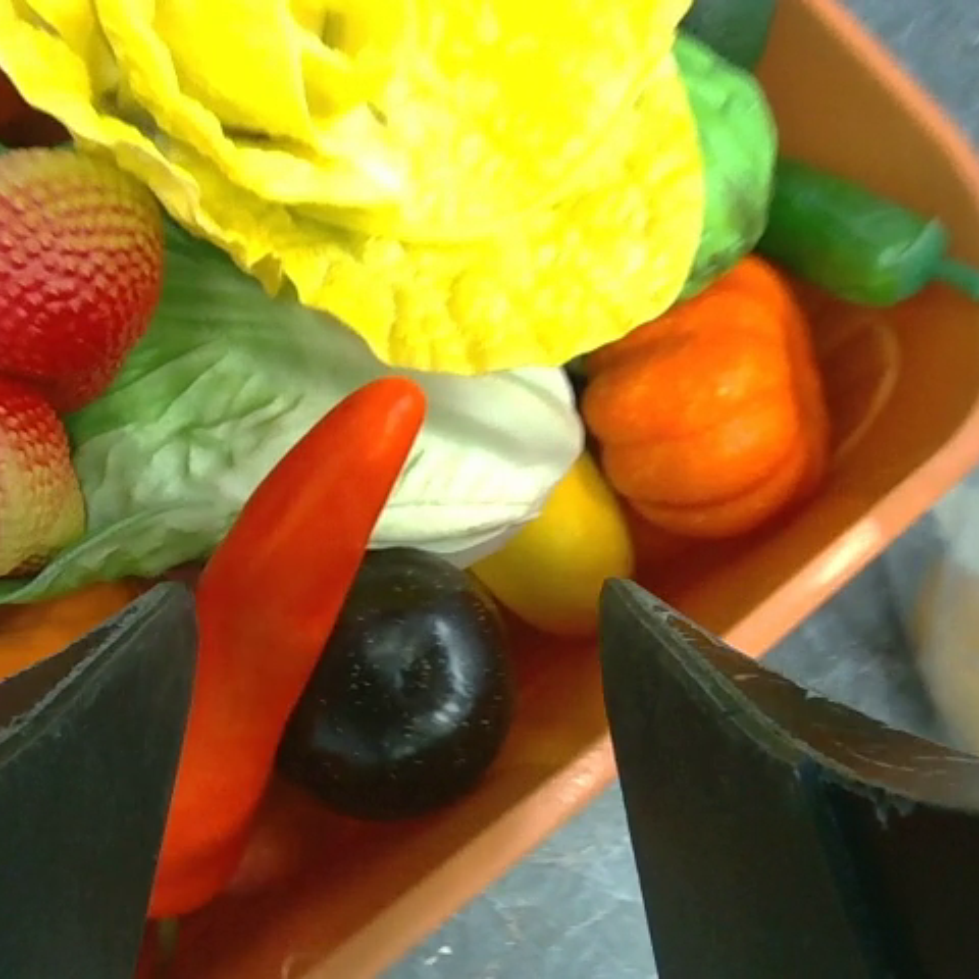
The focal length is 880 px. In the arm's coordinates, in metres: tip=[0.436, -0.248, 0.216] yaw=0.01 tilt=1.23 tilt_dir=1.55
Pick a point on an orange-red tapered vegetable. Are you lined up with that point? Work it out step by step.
Orange-red tapered vegetable: at (280, 570)
Going straight down, the gripper lands at: (374, 652)
Offset right in the image ≈ -0.020 m
Offset up in the image ≈ 0.006 m
Image right, in the arm's axes = (cos(yaw), sin(yaw)) = (cos(0.01), sin(0.01)) = (1.000, 0.010)
Image up, in the arm's axes = (-sin(yaw), cos(yaw)) = (-0.010, 1.000)
Move = offset right × image right + offset up × image up = -0.020 × (1.000, 0.010) + 0.006 × (-0.010, 1.000) = (-0.020, 0.006) m
Goal = tip + move = (0.436, -0.248) + (-0.020, 0.006) = (0.416, -0.242) m
Length of the move = √((-0.020)² + 0.006²) = 0.021 m
Lined up (within 0.02 m)? 0.021 ≥ 0.02, so no
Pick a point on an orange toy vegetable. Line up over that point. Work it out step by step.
Orange toy vegetable: at (706, 423)
Going straight down, the gripper lands at: (374, 652)
Offset right in the image ≈ 0.086 m
Offset up in the image ≈ 0.060 m
Image right, in the arm's axes = (cos(yaw), sin(yaw)) = (cos(0.01), sin(0.01)) = (1.000, 0.010)
Image up, in the arm's axes = (-sin(yaw), cos(yaw)) = (-0.010, 1.000)
Move = offset right × image right + offset up × image up = 0.086 × (1.000, 0.010) + 0.060 × (-0.010, 1.000) = (0.085, 0.061) m
Goal = tip + move = (0.436, -0.248) + (0.085, 0.061) = (0.521, -0.187) m
Length of the move = √(0.085² + 0.061²) = 0.105 m
Lined up before the move (within 0.02 m)? 0.105 ≥ 0.02, so no
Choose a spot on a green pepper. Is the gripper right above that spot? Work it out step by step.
Green pepper: at (845, 235)
Going straight down, the gripper lands at: (374, 652)
Offset right in the image ≈ 0.126 m
Offset up in the image ≈ 0.113 m
Image right, in the arm's axes = (cos(yaw), sin(yaw)) = (cos(0.01), sin(0.01)) = (1.000, 0.010)
Image up, in the arm's axes = (-sin(yaw), cos(yaw)) = (-0.010, 1.000)
Move = offset right × image right + offset up × image up = 0.126 × (1.000, 0.010) + 0.113 × (-0.010, 1.000) = (0.125, 0.114) m
Goal = tip + move = (0.436, -0.248) + (0.125, 0.114) = (0.561, -0.134) m
Length of the move = √(0.125² + 0.114²) = 0.169 m
Lined up (within 0.02 m)? 0.169 ≥ 0.02, so no
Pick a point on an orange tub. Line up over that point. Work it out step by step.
Orange tub: at (922, 357)
Going straight down, the gripper lands at: (374, 652)
Offset right in the image ≈ 0.152 m
Offset up in the image ≈ 0.083 m
Image right, in the arm's axes = (cos(yaw), sin(yaw)) = (cos(0.01), sin(0.01)) = (1.000, 0.010)
Image up, in the arm's axes = (-sin(yaw), cos(yaw)) = (-0.010, 1.000)
Move = offset right × image right + offset up × image up = 0.152 × (1.000, 0.010) + 0.083 × (-0.010, 1.000) = (0.151, 0.085) m
Goal = tip + move = (0.436, -0.248) + (0.151, 0.085) = (0.587, -0.163) m
Length of the move = √(0.151² + 0.085²) = 0.173 m
Lined up before the move (within 0.02 m)? 0.173 ≥ 0.02, so no
